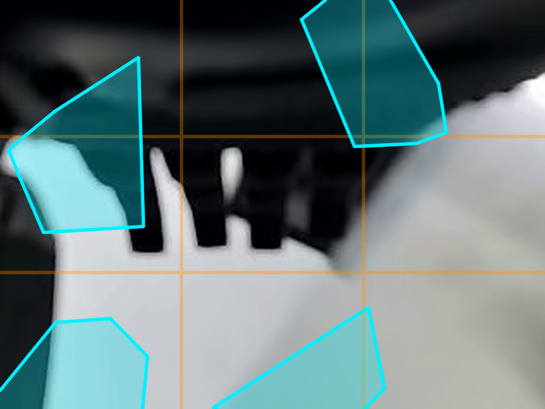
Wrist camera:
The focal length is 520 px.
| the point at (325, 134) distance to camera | 3 inches. |
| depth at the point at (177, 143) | 3 inches. |
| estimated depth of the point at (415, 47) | 2 inches. |
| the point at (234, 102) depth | 2 inches. |
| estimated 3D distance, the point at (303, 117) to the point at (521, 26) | 1 inch. |
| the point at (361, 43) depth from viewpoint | 2 inches. |
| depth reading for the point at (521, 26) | 2 inches. |
